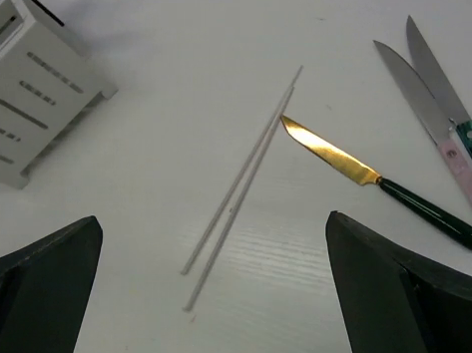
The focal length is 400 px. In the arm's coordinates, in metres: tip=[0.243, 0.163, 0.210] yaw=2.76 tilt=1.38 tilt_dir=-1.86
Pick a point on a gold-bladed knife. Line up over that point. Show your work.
Gold-bladed knife: at (465, 234)
Going straight down, the gripper lands at: (331, 302)
Gap right in the image ≈ 0.099 m
Gap up in the image ≈ 0.034 m
Image right, in the arm's axes = (cos(yaw), sin(yaw)) = (cos(2.76), sin(2.76)) = (-0.928, 0.372)
Image up, in the arm's axes = (-sin(yaw), cos(yaw)) = (-0.372, -0.928)
Move = gap right × image right + gap up × image up = 0.099 × (-0.928, 0.372) + 0.034 × (-0.372, -0.928) = (-0.105, 0.005) m
Goal = tip + move = (0.243, 0.163) + (-0.105, 0.005) = (0.138, 0.168) m
Length of the move = √((-0.105)² + 0.005²) = 0.105 m
Already lined up (within 0.02 m)? 0.105 ≥ 0.02, so no
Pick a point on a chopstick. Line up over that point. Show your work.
Chopstick: at (262, 141)
Going straight down, the gripper lands at: (331, 302)
Gap right in the image ≈ -0.044 m
Gap up in the image ≈ 0.152 m
Image right, in the arm's axes = (cos(yaw), sin(yaw)) = (cos(2.76), sin(2.76)) = (-0.928, 0.372)
Image up, in the arm's axes = (-sin(yaw), cos(yaw)) = (-0.372, -0.928)
Move = gap right × image right + gap up × image up = -0.044 × (-0.928, 0.372) + 0.152 × (-0.372, -0.928) = (-0.016, -0.157) m
Goal = tip + move = (0.243, 0.163) + (-0.016, -0.157) = (0.227, 0.006) m
Length of the move = √((-0.016)² + (-0.157)²) = 0.158 m
Already lined up (within 0.02 m)? 0.158 ≥ 0.02, so no
